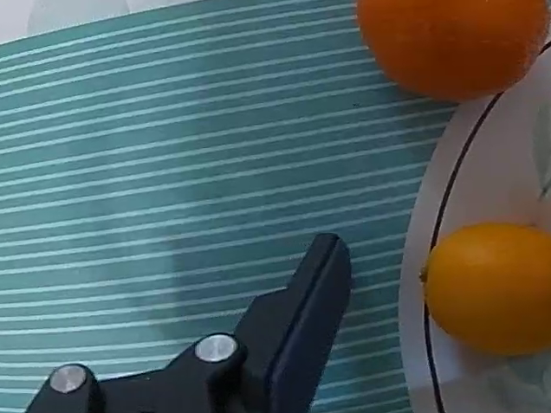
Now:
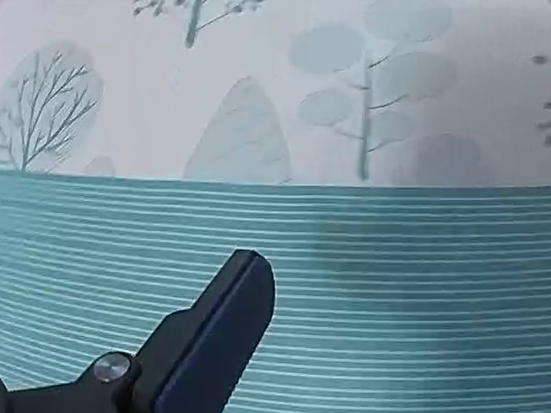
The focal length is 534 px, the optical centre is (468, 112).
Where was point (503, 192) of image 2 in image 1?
[139, 19]
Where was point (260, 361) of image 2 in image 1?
out of view
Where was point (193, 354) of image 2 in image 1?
on the gripper
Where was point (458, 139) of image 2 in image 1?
out of view
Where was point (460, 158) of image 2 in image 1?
out of view
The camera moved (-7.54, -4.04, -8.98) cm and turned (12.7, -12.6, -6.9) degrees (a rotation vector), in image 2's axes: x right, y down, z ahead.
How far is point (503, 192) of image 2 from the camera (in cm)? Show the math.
In image 1: (139, 19)
Lens distortion: too large to triangulate
Depth by eye ≈ 23.7 cm
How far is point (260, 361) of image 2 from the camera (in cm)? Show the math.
In image 1: out of view, so can't triangulate
Depth by eye ≈ 19.5 cm
